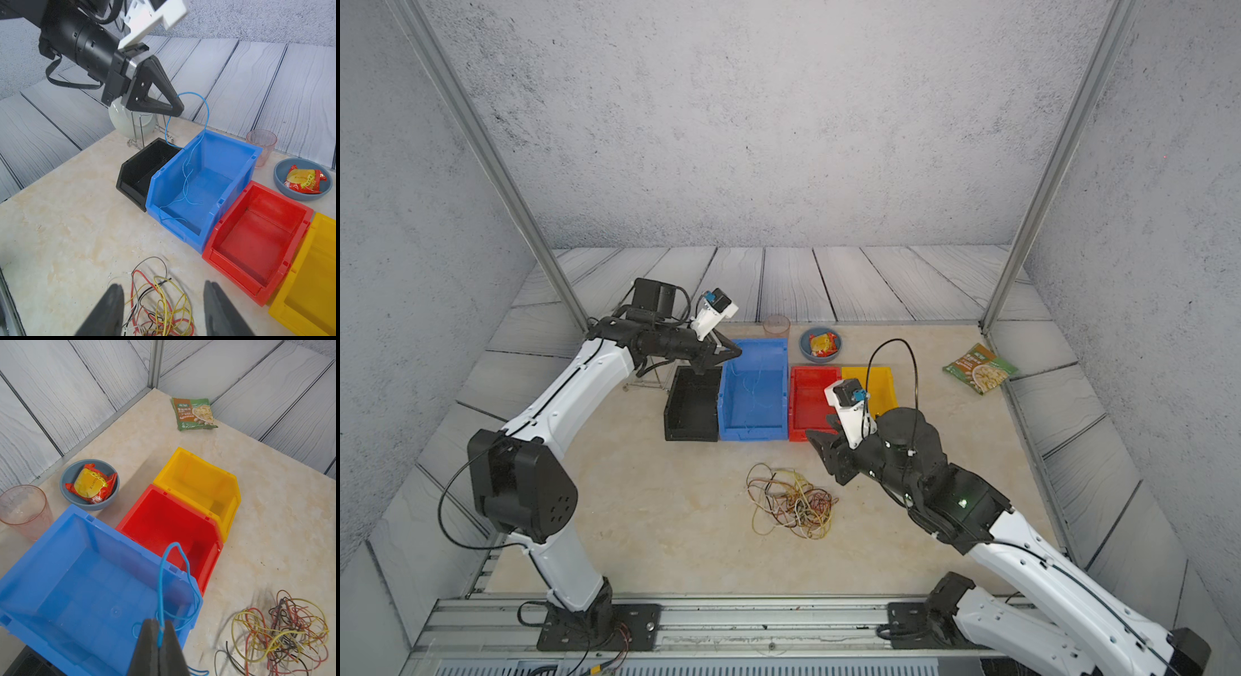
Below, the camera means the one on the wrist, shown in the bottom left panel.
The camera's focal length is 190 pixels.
| nearer to lens (the grey bowl at pixel (67, 496) / the point at (121, 547)) | point at (121, 547) |
| farther from lens, the point at (73, 552) or the point at (239, 579) | point at (239, 579) |
| farther target (the point at (153, 444), the point at (179, 582)) | point at (153, 444) |
| the point at (301, 557) camera range (millimeters) | 448 |
| est. distance the point at (179, 582) to the grey bowl at pixel (67, 496) (millimeters) | 266 |
| the point at (74, 601) depth value (millimeters) | 289 |
| Euclidean the point at (121, 547)–the point at (301, 557) (millimeters) | 412 |
